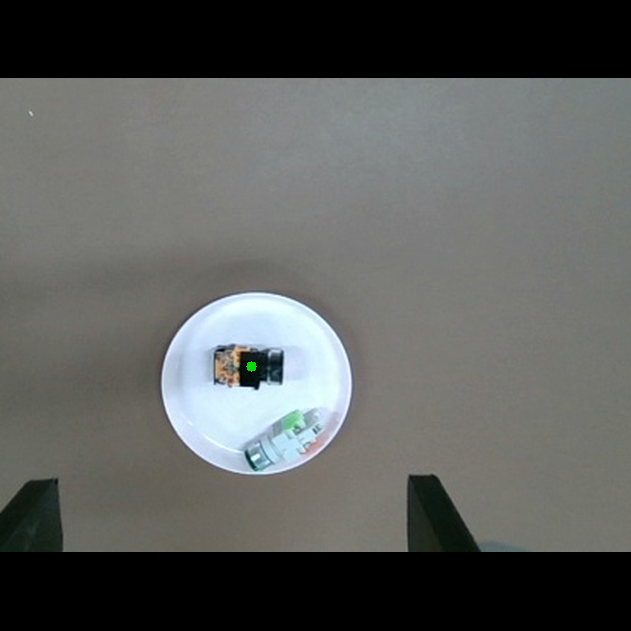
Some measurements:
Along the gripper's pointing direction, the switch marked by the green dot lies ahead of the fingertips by 15.3 inches.
